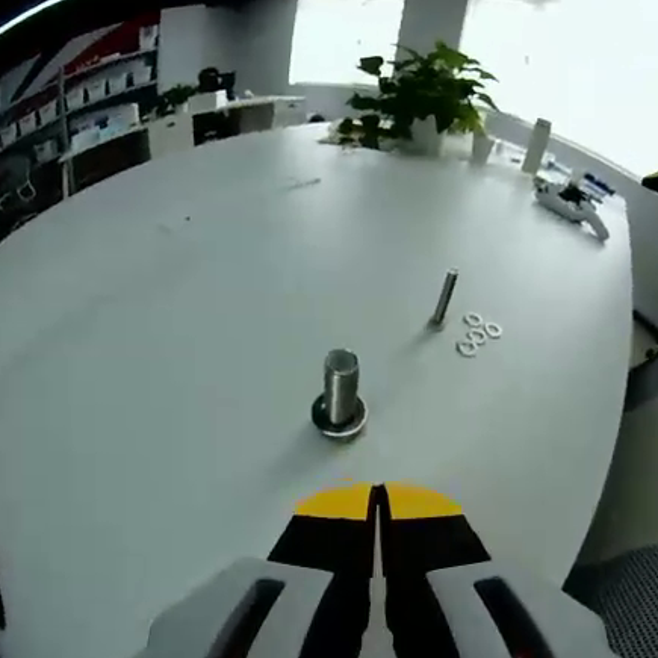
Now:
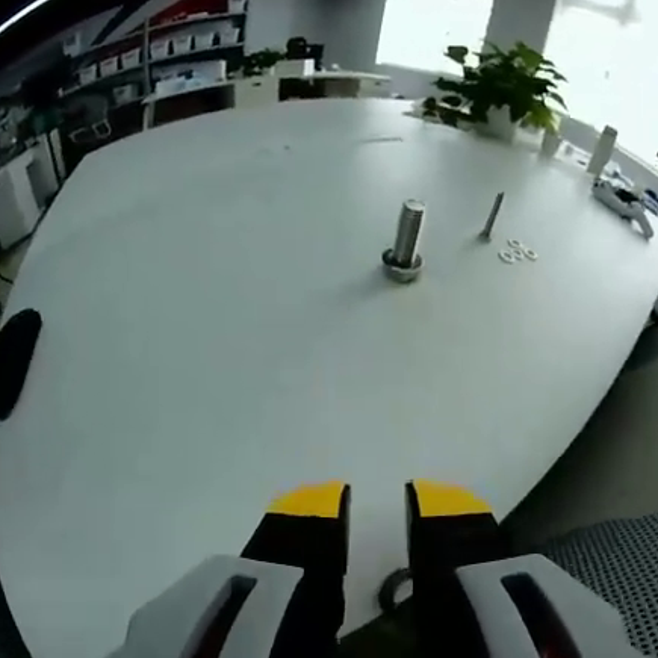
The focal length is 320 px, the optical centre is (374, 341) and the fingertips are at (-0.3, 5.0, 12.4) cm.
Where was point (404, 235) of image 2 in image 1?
[335, 394]
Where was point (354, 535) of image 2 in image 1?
out of view
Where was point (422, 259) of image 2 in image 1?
[364, 405]
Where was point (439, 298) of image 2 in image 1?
[392, 444]
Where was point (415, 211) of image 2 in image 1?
[347, 374]
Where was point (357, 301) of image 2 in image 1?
[294, 479]
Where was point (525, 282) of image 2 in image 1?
[492, 375]
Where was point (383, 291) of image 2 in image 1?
[322, 460]
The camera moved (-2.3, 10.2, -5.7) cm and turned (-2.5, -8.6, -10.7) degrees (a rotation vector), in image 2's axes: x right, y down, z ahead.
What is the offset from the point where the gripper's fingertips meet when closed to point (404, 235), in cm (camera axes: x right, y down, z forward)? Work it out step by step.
Same point in image 1: (335, 394)
Lens distortion: small
With the camera's turn undone = (335, 394) rotated by (2.5, 8.6, 10.7) degrees = (375, 376)
Parallax in y = 376 - 235 = 141 px
Pixels from centre = 376 - 341 = 35 px
Depth = (focal length * move down - pixels from centre * move ahead) / parallax = (320 * 10.2 - 35 * (-5.7)) / 141 = (3264 - (-199.5)) / 141 = 3463.5 / 141 = 24.6 cm
Right of the camera: about 2.4 cm
Down from the camera: about -8.5 cm
Offset = (right, down, depth) - fingertips = (2.4, -8.5, 24.6) - (-0.3, 5.0, 12.4) = (2.7, -13.5, 12.2) cm
Between the fingers? no
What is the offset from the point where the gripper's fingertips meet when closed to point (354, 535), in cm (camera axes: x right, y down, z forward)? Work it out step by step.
Same point in image 1: out of view, so can't triangulate
Depth by eye: about 14.3 cm
Right of the camera: about -1.0 cm
Down from the camera: about 10.0 cm
Offset = (right, down, depth) - fingertips = (-1.0, 10.0, 14.3) - (-0.3, 5.0, 12.4) = (-0.7, 5.0, 1.9) cm
Between the fingers? no
